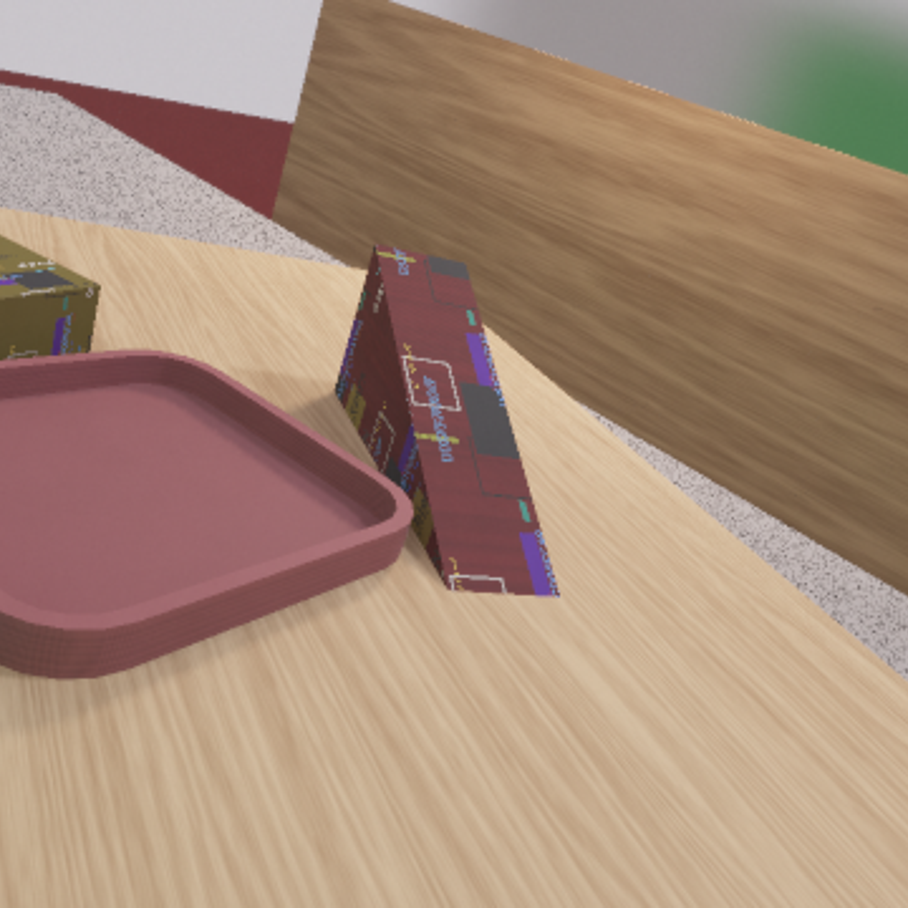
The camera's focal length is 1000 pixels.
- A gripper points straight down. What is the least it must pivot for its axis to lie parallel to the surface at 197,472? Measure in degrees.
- 90 degrees.
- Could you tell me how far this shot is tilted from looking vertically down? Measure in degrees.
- 67 degrees.
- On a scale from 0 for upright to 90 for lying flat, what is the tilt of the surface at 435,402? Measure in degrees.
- 66 degrees.
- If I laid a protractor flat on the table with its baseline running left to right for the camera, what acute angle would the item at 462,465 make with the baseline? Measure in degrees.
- 69 degrees.
